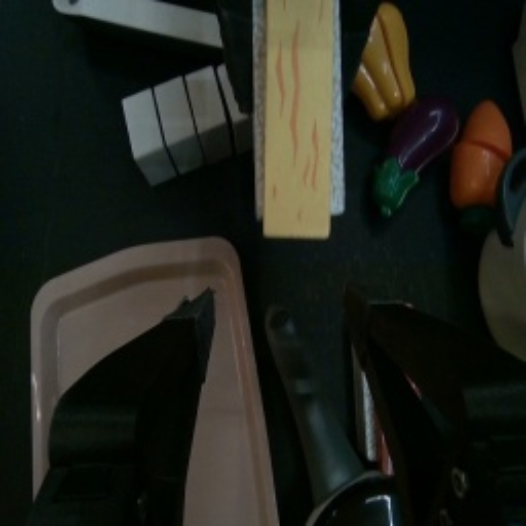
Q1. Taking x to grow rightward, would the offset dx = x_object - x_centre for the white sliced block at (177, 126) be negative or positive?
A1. negative

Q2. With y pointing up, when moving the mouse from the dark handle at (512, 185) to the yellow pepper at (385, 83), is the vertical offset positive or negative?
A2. positive

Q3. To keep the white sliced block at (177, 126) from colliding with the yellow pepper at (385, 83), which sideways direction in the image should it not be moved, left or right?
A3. right

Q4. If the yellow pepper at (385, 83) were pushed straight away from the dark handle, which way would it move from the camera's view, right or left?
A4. left

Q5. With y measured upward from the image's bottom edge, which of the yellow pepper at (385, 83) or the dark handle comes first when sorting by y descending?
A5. the yellow pepper

